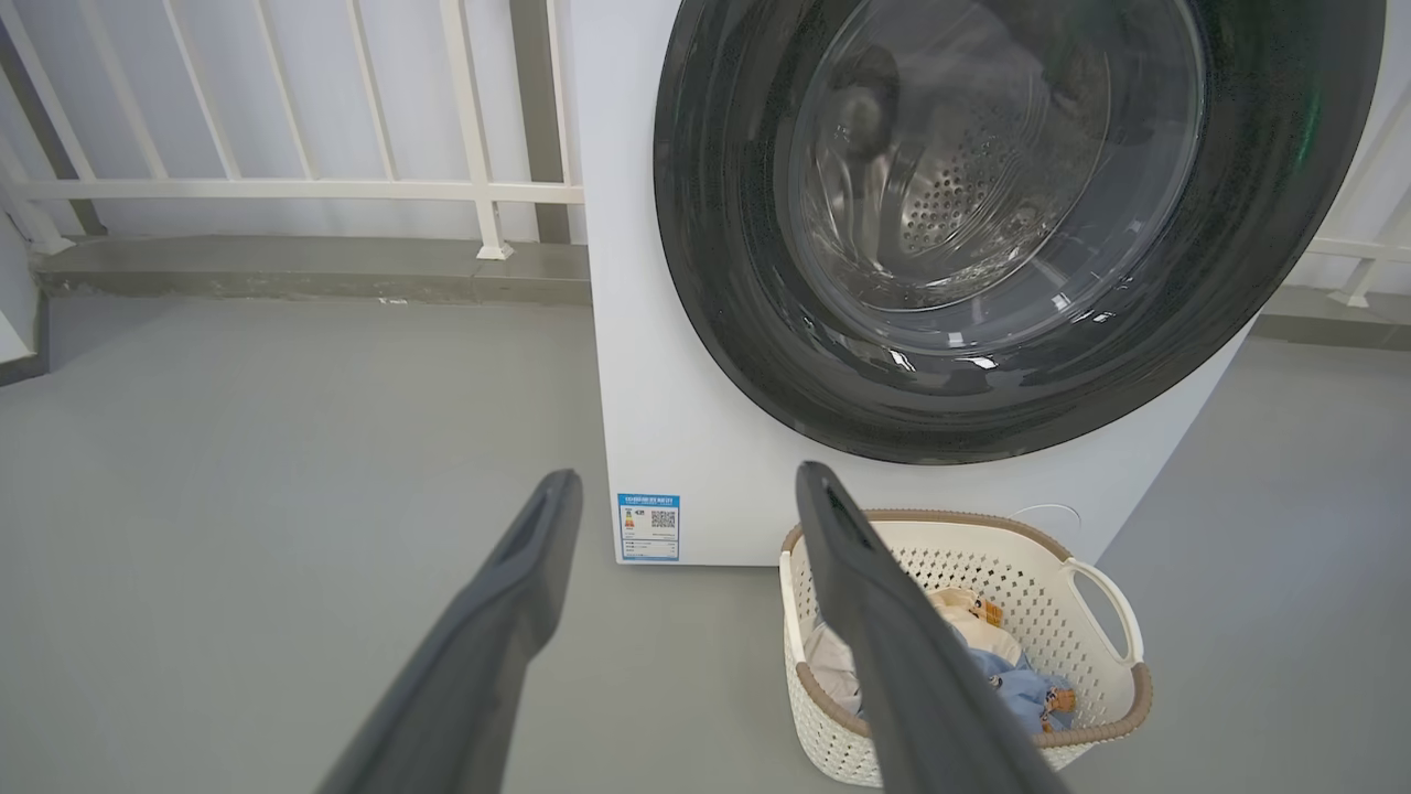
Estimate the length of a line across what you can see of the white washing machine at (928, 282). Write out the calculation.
Real span ≈ 51.5 cm
Edges: (592, 282), (1279, 282)
Apparent span = 1279 − 592 = 687 px
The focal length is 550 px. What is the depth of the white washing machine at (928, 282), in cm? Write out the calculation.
Depth = focal length × real span ÷ apparent span = 550 × 51.5 ÷ 687 = 41.2 cm
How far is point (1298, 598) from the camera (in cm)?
63.6
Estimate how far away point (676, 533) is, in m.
0.59
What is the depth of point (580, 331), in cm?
114.3
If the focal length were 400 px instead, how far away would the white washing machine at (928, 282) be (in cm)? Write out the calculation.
Depth = focal length × real span ÷ apparent span = 400 × 51.5 ÷ 687 = 30.0 cm
